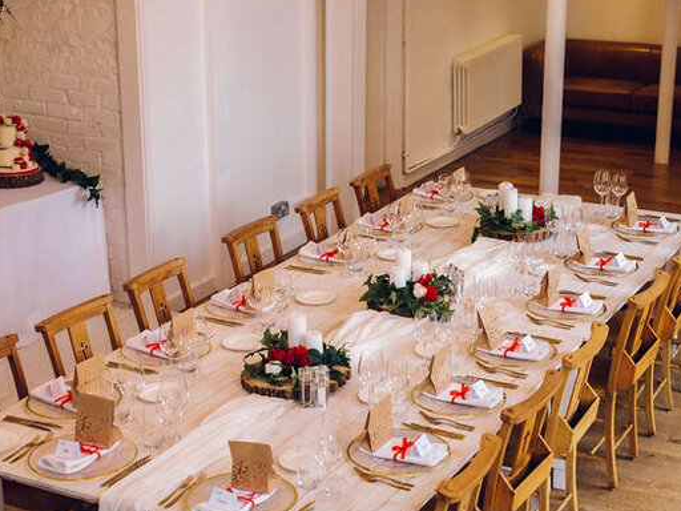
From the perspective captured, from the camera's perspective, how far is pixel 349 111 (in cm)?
948

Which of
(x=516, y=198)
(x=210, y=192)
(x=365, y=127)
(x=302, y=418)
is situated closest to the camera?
(x=302, y=418)

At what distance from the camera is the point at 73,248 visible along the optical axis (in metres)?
7.67

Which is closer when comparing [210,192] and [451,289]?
[451,289]

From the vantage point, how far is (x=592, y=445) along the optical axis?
6.42 metres

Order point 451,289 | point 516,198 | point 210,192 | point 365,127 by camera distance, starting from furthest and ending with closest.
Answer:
point 365,127 > point 210,192 > point 516,198 > point 451,289

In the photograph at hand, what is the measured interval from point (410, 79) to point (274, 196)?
2.53m

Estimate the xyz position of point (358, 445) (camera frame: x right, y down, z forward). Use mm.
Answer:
(65, 684, 4614)

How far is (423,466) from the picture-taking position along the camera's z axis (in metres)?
4.46

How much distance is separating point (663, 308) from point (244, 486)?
2810mm

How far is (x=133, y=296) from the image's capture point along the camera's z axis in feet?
18.8

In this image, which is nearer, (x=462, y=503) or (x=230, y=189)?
(x=462, y=503)

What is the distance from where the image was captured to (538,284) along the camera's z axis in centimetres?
622

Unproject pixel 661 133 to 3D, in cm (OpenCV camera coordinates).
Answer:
(304, -115, 1197)

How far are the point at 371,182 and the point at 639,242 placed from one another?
5.70 ft

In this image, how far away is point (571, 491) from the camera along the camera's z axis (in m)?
5.56

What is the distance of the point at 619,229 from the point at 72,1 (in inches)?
134

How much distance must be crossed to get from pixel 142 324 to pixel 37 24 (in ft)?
8.87

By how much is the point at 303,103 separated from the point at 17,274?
8.96ft

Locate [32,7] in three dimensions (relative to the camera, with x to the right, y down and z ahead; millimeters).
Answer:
(-1810, -1461, 7727)

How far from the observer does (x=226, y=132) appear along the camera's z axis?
8369mm

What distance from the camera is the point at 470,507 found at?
433 centimetres
